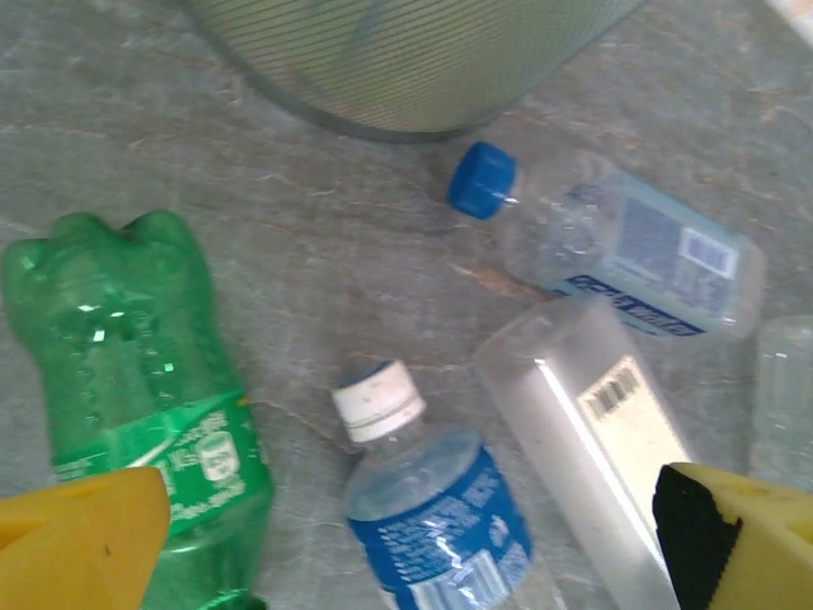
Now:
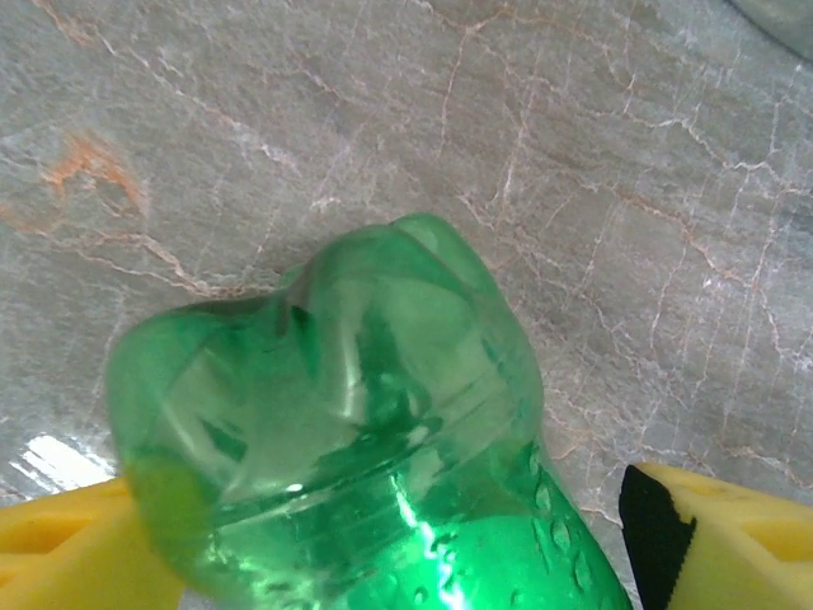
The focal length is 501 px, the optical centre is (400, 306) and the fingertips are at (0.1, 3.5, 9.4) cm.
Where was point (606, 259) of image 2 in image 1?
[241, 256]
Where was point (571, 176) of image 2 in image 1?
[210, 214]
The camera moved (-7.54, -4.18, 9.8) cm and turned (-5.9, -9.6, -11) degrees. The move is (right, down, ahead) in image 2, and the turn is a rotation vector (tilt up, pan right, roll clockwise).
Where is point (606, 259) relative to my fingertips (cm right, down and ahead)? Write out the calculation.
Same point in image 1: (241, 256)
Lens distortion: small
Corrected for the turn = (241, 256) rotated by (5.9, 9.6, 11) degrees = (344, 185)
Disparity in x = 344 - 606 = -262 px
Pixels from centre = 344 - 400 = -56 px
Depth = (focal length * move right - pixels from centre * move ahead) / disparity = (501 * (-7.54) - (-56) * 9.8) / (-262) = (-3777.54 - (-548.8)) / (-262) = -3228.74 / (-262) = 12.3 cm
Right of the camera = (x - centre x) * depth / focal length = (606 - 400) * 12.3 / 501 = 5.1 cm
Down from the camera = (y - centre y) * depth / focal length = (259 - 306) * 12.3 / 501 = -1.2 cm
From the fingertips = (right, down, depth) - fingertips = (5.1, -1.2, 12.3) - (0.1, 3.5, 9.4) = (5.0, -4.7, 2.9) cm
Is that point where the fingertips would close? no
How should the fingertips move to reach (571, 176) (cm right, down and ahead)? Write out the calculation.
Same point in image 1: (210, 214)
Lens distortion: small
Corrected for the turn = (210, 214) rotated by (5.9, 9.6, 11) degrees = (322, 139)
Disparity in x = 322 - 571 = -249 px
Pixels from centre = 322 - 400 = -78 px
Depth = (focal length * move right - pixels from centre * move ahead) / disparity = (501 * (-7.54) - (-78) * 9.8) / (-249) = (-3777.54 - (-764.4)) / (-249) = -3013.14 / (-249) = 12.1 cm
Right of the camera = (x - centre x) * depth / focal length = (571 - 400) * 12.1 / 501 = 4.1 cm
Down from the camera = (y - centre y) * depth / focal length = (176 - 306) * 12.1 / 501 = -3.1 cm
From the fingertips = (right, down, depth) - fingertips = (4.1, -3.1, 12.1) - (0.1, 3.5, 9.4) = (4.0, -6.6, 2.7) cm
Is that point where the fingertips would close? no
